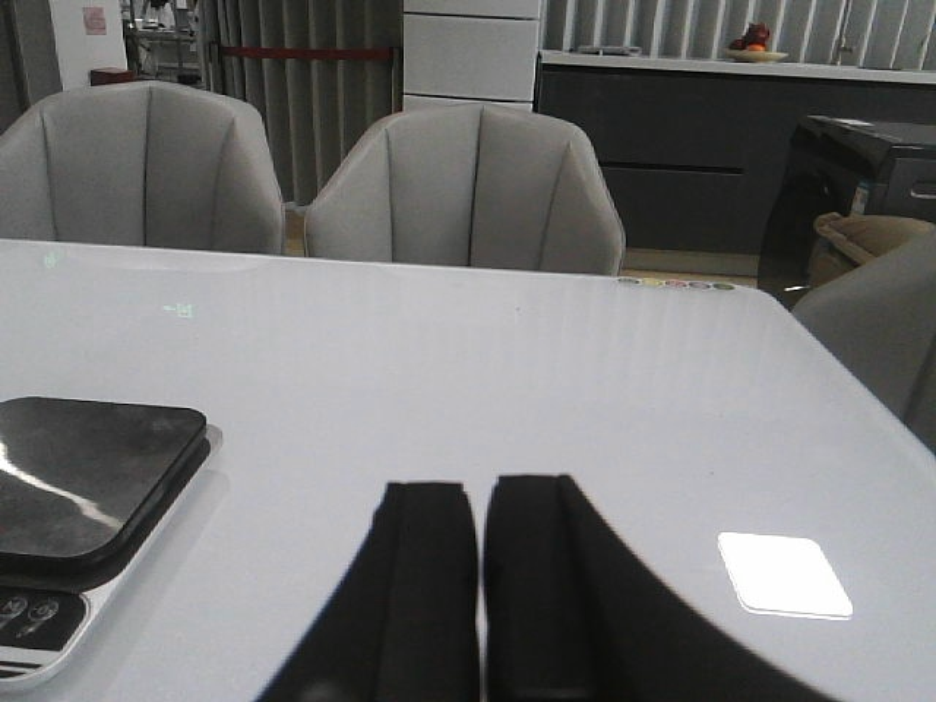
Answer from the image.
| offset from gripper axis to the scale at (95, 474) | left: 20 centimeters and down: 14 centimeters |
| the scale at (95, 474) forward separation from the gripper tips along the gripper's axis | 24 centimeters |
